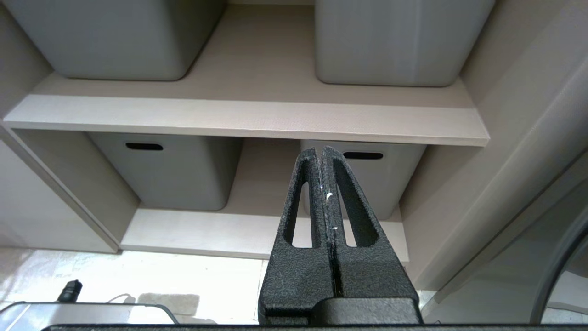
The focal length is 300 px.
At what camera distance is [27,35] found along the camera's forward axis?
0.441m

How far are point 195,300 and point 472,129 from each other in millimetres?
663

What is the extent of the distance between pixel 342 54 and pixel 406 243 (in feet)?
1.694

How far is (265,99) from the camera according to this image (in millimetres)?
465

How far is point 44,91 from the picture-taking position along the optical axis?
0.481 metres

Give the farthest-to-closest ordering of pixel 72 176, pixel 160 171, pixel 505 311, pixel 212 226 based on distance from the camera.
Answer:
pixel 212 226, pixel 160 171, pixel 72 176, pixel 505 311

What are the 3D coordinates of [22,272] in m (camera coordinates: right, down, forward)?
(-0.664, 0.260, 0.726)

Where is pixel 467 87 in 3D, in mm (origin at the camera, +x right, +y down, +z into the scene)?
(276, -125, 465)

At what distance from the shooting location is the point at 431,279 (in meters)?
0.660

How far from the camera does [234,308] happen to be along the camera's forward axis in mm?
677

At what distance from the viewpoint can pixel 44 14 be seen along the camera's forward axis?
0.410 metres

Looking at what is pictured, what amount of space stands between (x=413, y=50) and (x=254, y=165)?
1.924 feet

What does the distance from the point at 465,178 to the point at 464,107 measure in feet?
0.369

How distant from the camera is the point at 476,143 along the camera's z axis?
417mm

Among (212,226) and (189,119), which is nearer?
(189,119)

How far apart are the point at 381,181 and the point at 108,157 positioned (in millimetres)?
595

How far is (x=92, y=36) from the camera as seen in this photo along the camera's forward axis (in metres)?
0.433

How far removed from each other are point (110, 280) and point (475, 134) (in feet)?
2.704

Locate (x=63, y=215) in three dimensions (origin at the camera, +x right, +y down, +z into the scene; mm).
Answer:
(-476, 102, 611)

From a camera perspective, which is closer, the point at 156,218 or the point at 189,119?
the point at 189,119

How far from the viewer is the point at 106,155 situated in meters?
0.630

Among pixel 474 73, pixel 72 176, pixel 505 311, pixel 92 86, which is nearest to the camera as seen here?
pixel 505 311

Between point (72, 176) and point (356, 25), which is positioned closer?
point (356, 25)
